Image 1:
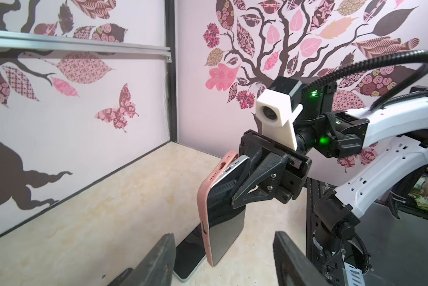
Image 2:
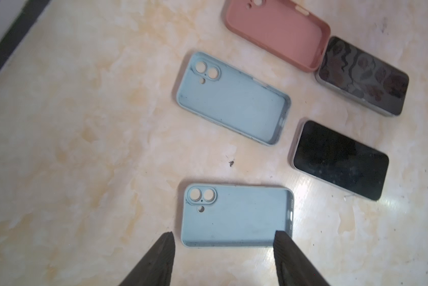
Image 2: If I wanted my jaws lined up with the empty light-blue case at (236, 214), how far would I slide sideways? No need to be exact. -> right by 2 cm
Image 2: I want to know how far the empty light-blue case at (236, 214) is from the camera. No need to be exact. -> roughly 23 cm
